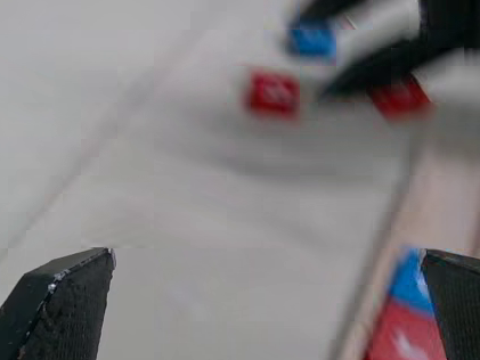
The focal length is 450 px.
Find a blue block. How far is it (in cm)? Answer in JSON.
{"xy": [311, 41], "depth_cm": 29.1}
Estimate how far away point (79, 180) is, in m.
0.227
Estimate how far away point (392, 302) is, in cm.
18.2
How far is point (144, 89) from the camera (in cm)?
25.4
